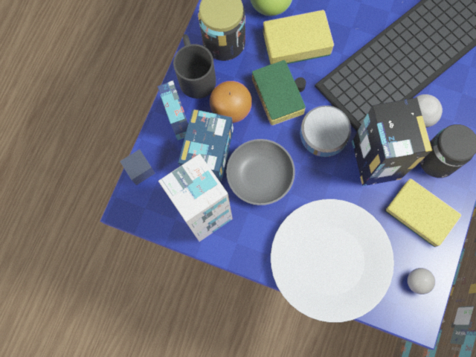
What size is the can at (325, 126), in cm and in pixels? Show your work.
True size ≈ 8.8 cm
Edges: (325, 105), (325, 156)
Size in the image = 156 - 105 = 51 px
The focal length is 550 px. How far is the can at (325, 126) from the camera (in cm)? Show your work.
Distance = focal length × true size / size in the image = 550 × 8.8 / 51 = 94.9 cm
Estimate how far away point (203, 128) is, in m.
0.90
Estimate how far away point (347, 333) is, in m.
1.63
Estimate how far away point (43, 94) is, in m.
1.84
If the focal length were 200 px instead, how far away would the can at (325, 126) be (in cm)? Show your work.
Distance = focal length × true size / size in the image = 200 × 8.8 / 51 = 34.5 cm
